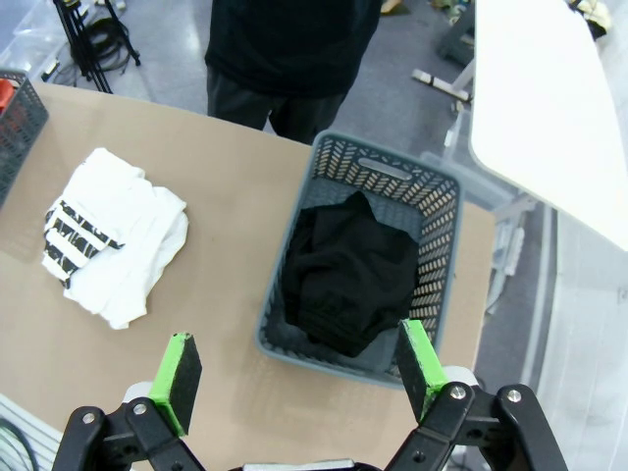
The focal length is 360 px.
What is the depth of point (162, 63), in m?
1.594
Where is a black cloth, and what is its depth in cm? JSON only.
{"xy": [349, 269], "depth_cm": 40.5}
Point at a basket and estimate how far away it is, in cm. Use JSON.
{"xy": [413, 196], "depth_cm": 55.7}
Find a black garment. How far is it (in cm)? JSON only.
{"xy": [282, 48], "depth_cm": 60.8}
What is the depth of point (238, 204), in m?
0.551
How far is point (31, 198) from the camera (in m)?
0.499
